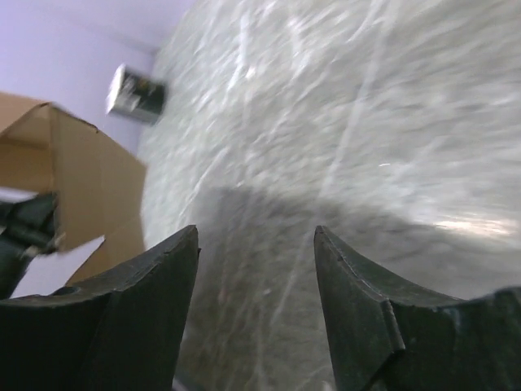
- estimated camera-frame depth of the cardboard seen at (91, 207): 20.5 centimeters.
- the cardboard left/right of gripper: Left.
